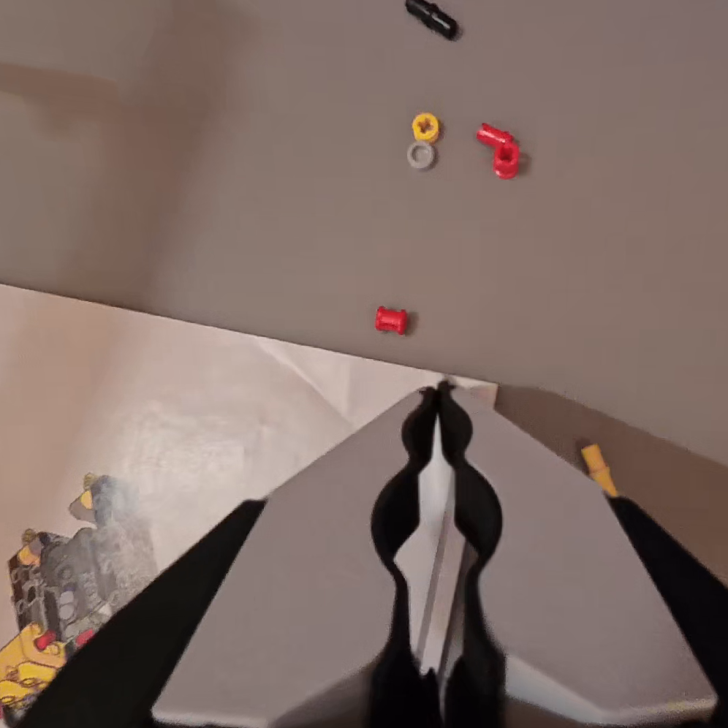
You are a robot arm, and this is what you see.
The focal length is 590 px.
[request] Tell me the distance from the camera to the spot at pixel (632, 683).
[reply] Looks like 59 millimetres.
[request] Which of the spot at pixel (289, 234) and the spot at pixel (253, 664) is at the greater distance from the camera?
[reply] I think the spot at pixel (289, 234).
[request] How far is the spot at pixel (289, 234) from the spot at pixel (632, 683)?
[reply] Around 156 millimetres, point to point.
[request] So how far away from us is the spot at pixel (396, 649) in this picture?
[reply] The spot at pixel (396, 649) sits about 69 millimetres away.
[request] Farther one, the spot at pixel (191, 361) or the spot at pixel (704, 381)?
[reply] the spot at pixel (191, 361)
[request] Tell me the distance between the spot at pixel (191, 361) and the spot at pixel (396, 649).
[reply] About 133 millimetres apart.
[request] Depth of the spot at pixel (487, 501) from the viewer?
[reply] It's 95 millimetres away.
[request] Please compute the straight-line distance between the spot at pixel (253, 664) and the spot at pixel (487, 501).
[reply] It's about 45 millimetres.
